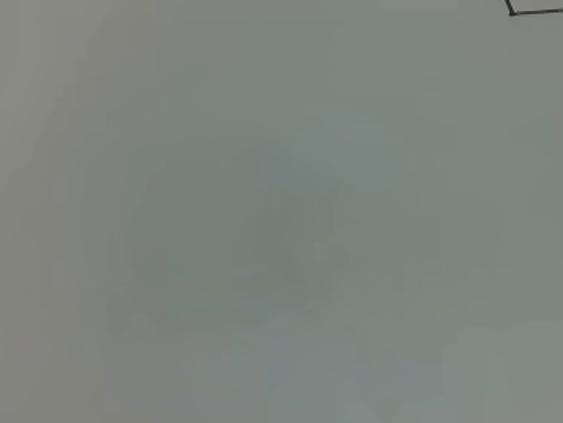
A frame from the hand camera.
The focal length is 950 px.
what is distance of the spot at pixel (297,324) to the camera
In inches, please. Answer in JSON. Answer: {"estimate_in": 16.2}
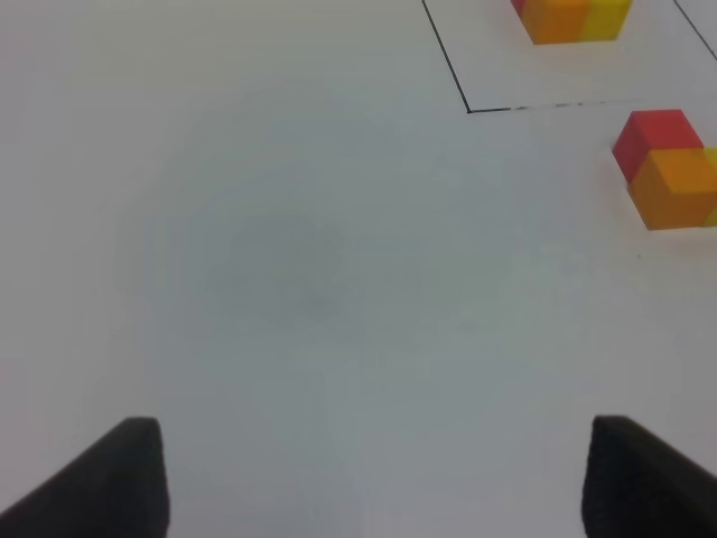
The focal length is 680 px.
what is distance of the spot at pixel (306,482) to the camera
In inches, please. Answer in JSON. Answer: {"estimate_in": 14.0}
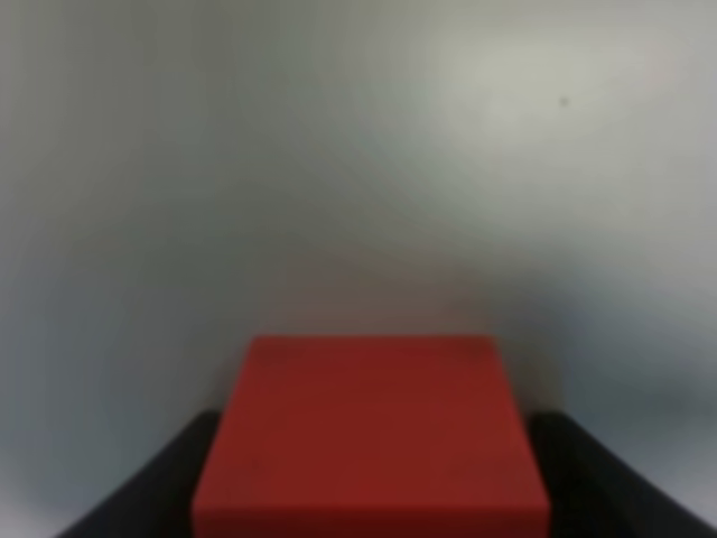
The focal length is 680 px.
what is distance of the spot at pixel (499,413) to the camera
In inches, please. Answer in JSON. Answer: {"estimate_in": 4.0}
